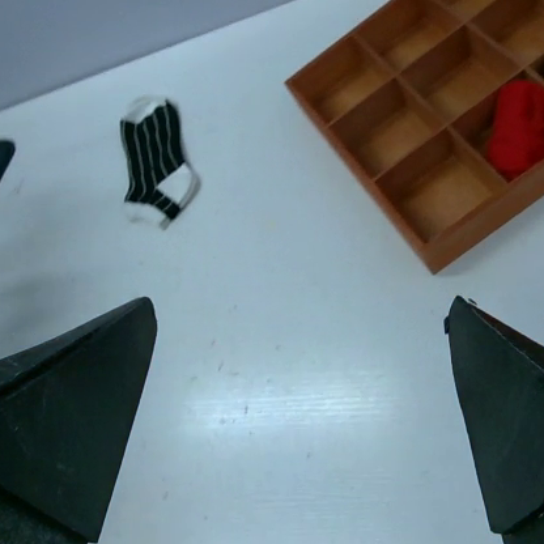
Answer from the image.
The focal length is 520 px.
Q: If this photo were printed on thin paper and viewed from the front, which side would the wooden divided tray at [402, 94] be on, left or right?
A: Right
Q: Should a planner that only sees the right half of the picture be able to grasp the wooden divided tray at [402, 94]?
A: Yes
